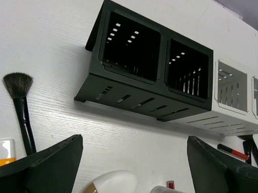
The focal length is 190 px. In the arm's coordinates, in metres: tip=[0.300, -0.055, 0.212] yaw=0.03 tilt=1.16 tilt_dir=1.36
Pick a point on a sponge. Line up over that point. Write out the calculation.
Sponge: at (110, 191)
Going straight down, the gripper lands at: (81, 150)
Error right in the picture: about 0.046 m
Error up in the picture: about -0.067 m
Picture right, in the arm's axes = (cos(yaw), sin(yaw)) = (cos(0.03), sin(0.03)) = (1.000, 0.030)
Picture up, in the arm's axes = (-sin(yaw), cos(yaw)) = (-0.030, 1.000)
Move = error right * picture right + error up * picture up = 0.046 * (1.000, 0.030) + (-0.067) * (-0.030, 1.000) = (0.048, -0.066) m
Target = tip + move = (0.300, -0.055) + (0.048, -0.066) = (0.348, -0.121) m
Distance to move = sqrt(0.048^2 + (-0.066)^2) = 0.082 m
Lined up before the move (within 0.02 m)? 0.082 >= 0.02, so no
